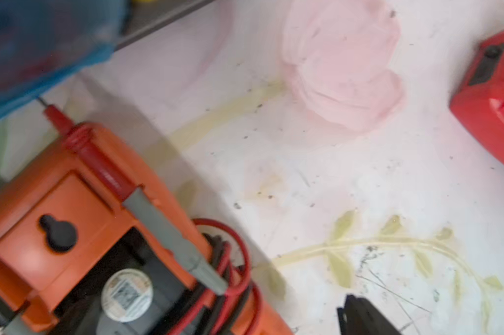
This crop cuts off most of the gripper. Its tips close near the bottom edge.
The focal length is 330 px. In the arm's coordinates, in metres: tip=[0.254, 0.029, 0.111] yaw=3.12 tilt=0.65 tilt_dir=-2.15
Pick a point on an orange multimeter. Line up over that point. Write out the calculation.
Orange multimeter: at (83, 234)
Where the gripper would land: (181, 268)
Offset right in the image ≈ -0.038 m
Offset up in the image ≈ 0.013 m
Image right, in the arm's axes = (cos(yaw), sin(yaw)) = (cos(3.12), sin(3.12)) = (-1.000, 0.022)
Image up, in the arm's axes = (-sin(yaw), cos(yaw)) = (-0.022, -1.000)
Move = offset right × image right + offset up × image up = -0.038 × (-1.000, 0.022) + 0.013 × (-0.022, -1.000) = (0.038, -0.014) m
Goal = tip + move = (0.254, 0.029) + (0.038, -0.014) = (0.292, 0.015) m
Distance to move = √(0.038² + (-0.014)²) = 0.040 m
Lined up to begin with (within 0.02 m)? 0.040 ≥ 0.02, so no
